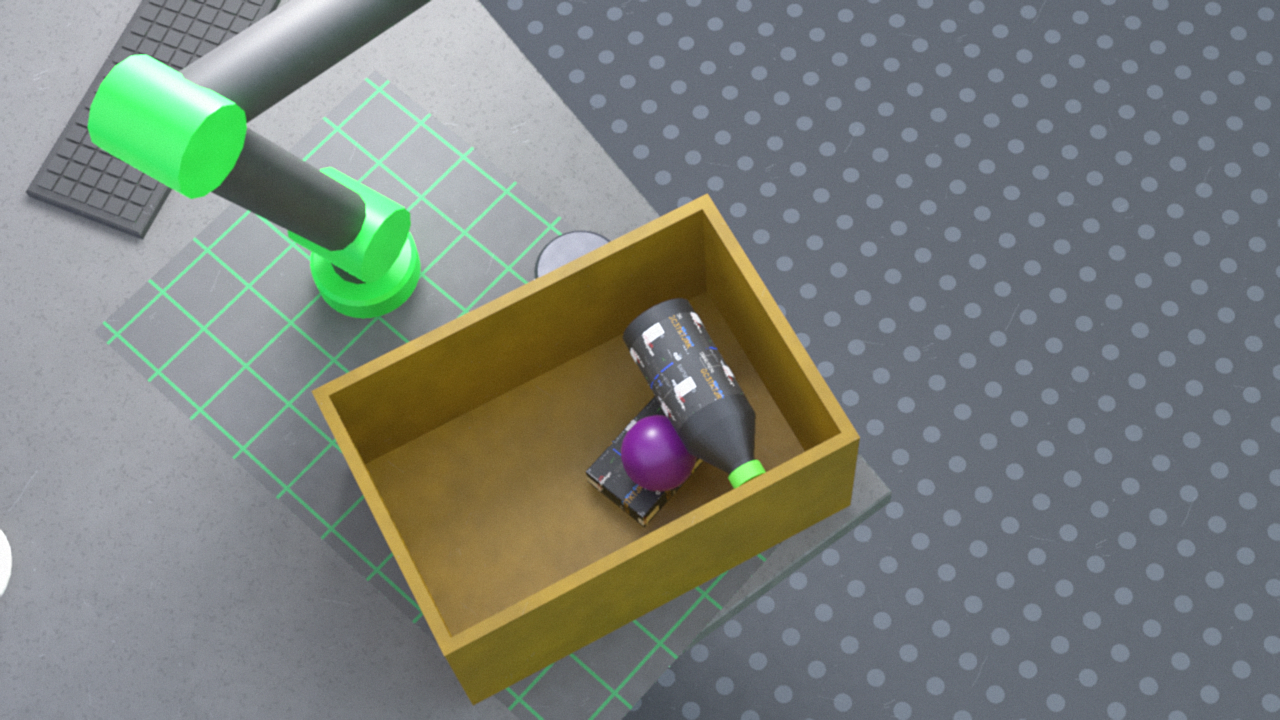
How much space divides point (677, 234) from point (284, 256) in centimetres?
41.6

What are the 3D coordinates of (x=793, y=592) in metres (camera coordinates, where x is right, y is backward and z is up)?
(0.202, -2.557, -0.306)

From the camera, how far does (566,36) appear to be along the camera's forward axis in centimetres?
291.7

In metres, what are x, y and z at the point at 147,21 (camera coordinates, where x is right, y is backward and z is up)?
(-0.501, -1.980, 0.345)

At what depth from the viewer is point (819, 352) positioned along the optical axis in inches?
105.93

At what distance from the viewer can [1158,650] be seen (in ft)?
8.20

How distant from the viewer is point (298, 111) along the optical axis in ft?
6.38

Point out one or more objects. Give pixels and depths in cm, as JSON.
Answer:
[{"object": "ball", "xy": [656, 455], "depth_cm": 167.5}]

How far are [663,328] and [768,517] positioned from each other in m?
0.18

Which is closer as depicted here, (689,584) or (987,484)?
(689,584)

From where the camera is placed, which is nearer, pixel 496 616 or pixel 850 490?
pixel 496 616

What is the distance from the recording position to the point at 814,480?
1.63 metres

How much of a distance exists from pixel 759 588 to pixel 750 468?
142 mm

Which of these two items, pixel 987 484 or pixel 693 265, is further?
pixel 987 484

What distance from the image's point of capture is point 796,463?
5.206ft

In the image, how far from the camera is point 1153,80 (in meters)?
2.83

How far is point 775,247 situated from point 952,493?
436 mm

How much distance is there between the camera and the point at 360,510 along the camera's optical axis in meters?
1.77
